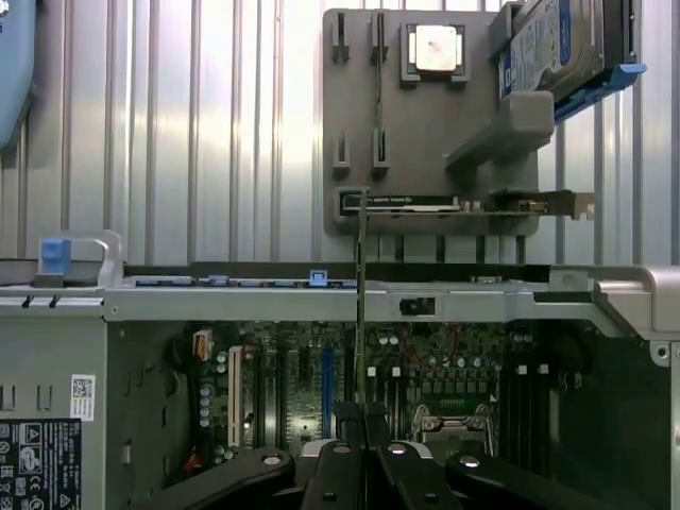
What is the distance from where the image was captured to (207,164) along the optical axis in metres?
0.397

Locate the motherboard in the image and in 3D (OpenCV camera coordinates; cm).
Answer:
(458,373), at (11.0, 10.5, 38.4)

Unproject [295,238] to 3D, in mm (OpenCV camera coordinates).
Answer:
(-41, -20, 399)

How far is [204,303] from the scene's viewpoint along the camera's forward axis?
22.8cm

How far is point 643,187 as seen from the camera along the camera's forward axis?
0.417 metres

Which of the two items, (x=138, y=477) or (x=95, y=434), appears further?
(x=138, y=477)

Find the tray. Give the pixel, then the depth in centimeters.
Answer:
[425, 138], 39.7 centimeters

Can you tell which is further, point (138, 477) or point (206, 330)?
point (206, 330)

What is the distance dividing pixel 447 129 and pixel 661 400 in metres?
0.273

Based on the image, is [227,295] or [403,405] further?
[403,405]

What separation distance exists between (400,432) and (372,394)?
0.044 meters

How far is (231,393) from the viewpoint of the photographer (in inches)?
14.39

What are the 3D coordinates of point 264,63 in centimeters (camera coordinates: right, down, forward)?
(-7.2, -19.0, 40.1)

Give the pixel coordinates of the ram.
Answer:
(361, 275)

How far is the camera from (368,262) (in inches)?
15.49

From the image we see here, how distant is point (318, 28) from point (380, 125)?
118 millimetres

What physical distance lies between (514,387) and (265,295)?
0.899 ft

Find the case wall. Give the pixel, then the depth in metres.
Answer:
[266,302], 0.230 metres

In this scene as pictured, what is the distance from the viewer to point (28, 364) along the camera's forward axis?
9.00 inches

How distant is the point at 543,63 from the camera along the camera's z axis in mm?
318

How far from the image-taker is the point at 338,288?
25.1cm
